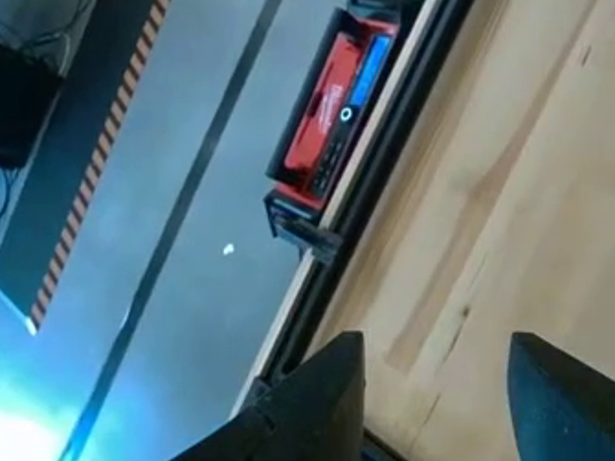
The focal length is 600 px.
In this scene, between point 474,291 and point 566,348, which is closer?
point 566,348

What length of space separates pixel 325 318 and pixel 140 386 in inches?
66.19

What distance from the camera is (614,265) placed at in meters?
0.357

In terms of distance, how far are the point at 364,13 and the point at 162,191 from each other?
1.200 m

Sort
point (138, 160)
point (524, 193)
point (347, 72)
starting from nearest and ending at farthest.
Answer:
1. point (524, 193)
2. point (347, 72)
3. point (138, 160)

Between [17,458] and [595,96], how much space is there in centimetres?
258.4

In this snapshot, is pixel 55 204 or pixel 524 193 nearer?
pixel 524 193

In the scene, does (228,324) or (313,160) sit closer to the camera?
(313,160)

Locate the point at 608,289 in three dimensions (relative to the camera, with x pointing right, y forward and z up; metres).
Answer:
(0.192, 0.356, -0.037)

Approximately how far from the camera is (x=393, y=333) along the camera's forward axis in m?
0.452

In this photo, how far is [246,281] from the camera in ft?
5.895

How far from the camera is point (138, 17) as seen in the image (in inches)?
96.76

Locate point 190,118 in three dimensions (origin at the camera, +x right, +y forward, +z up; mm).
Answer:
(-393, 2127, 381)

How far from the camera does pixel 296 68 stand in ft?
6.042

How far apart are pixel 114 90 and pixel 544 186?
7.570 ft

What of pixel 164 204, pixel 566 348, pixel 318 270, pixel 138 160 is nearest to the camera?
pixel 566 348

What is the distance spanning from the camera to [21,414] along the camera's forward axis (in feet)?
8.013

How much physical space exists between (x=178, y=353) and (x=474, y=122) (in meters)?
1.642

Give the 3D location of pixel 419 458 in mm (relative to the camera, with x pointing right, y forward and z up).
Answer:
(81, 415, -165)

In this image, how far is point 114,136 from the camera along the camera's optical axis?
7.891 feet

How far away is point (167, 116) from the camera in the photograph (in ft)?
7.264

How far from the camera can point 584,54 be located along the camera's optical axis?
0.399 m

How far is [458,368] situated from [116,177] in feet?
6.938
